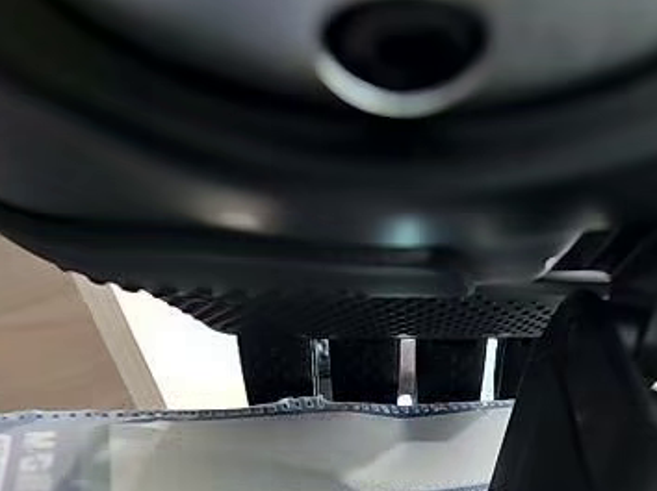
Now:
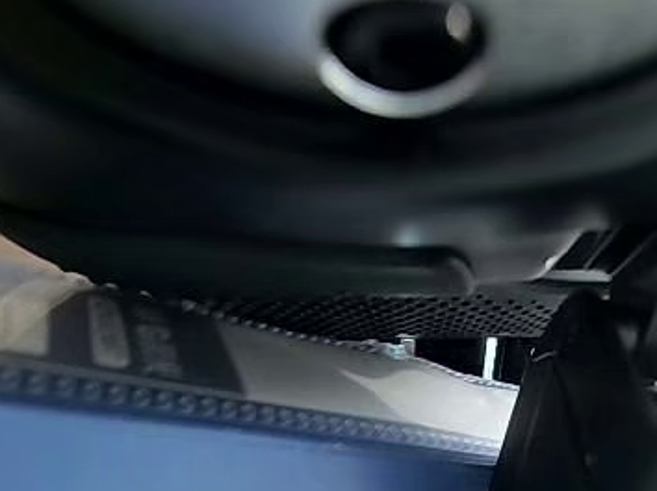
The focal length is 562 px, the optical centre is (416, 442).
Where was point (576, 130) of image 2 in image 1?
on the gripper
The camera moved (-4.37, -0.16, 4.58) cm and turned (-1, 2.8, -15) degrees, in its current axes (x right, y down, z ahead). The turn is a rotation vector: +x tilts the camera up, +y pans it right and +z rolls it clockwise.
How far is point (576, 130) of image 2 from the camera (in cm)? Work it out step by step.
Match in image 1: it moves with the camera, so can't triangulate
Depth by eye ≈ 5.1 cm
